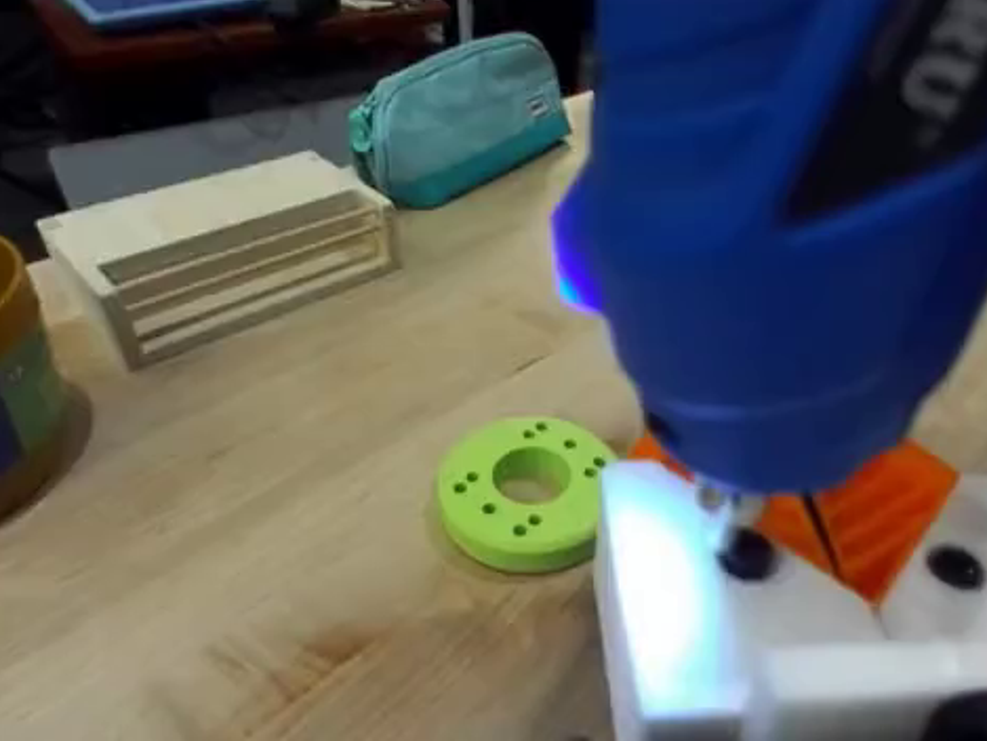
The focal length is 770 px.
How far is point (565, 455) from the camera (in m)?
0.378
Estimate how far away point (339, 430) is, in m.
0.412
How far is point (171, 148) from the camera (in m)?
1.296
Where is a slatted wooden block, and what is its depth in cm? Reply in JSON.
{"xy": [198, 255], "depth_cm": 47.0}
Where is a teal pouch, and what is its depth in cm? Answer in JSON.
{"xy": [459, 116], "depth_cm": 62.8}
